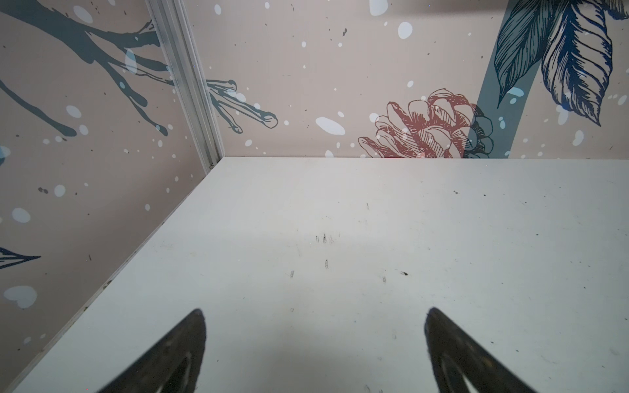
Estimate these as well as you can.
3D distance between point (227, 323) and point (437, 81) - 48 cm.
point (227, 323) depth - 21 cm.
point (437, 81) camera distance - 41 cm.
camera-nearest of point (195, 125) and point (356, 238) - Point (356, 238).
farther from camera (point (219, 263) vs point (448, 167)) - Point (448, 167).
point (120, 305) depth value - 22 cm.
